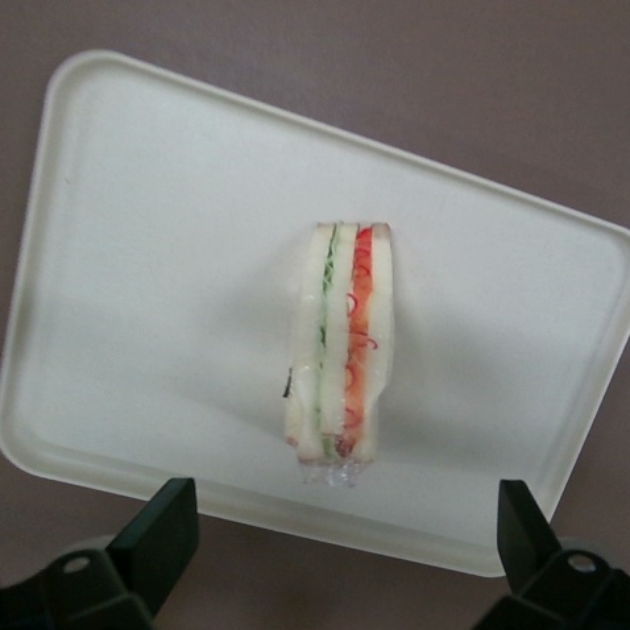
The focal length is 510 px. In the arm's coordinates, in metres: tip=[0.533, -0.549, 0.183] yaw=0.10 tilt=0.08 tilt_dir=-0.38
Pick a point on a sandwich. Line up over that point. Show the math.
Sandwich: pixel (343, 348)
Where the gripper would land: (350, 393)
Error right in the image ≈ -0.003 m
Error up in the image ≈ 0.018 m
Image right, in the arm's axes = (cos(yaw), sin(yaw)) = (cos(0.10), sin(0.10)) = (0.995, 0.100)
Image up, in the arm's axes = (-sin(yaw), cos(yaw)) = (-0.100, 0.995)
Move = error right * image right + error up * image up = -0.003 * (0.995, 0.100) + 0.018 * (-0.100, 0.995) = (-0.005, 0.018) m
New position = tip + move = (0.533, -0.549) + (-0.005, 0.018) = (0.528, -0.531) m
Distance to move = sqrt((-0.005)^2 + 0.018^2) = 0.019 m
Lined up before moving (within 0.02 m)? 0.019 < 0.02, so yes
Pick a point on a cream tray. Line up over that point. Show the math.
Cream tray: pixel (150, 252)
Where the gripper would land: (350, 393)
Error right in the image ≈ -0.122 m
Error up in the image ≈ 0.065 m
Image right, in the arm's axes = (cos(yaw), sin(yaw)) = (cos(0.10), sin(0.10)) = (0.995, 0.100)
Image up, in the arm's axes = (-sin(yaw), cos(yaw)) = (-0.100, 0.995)
Move = error right * image right + error up * image up = -0.122 * (0.995, 0.100) + 0.065 * (-0.100, 0.995) = (-0.128, 0.052) m
New position = tip + move = (0.533, -0.549) + (-0.128, 0.052) = (0.405, -0.497) m
Distance to move = sqrt((-0.128)^2 + 0.052^2) = 0.138 m
Lined up before moving (within 0.02 m)? 0.138 >= 0.02, so no
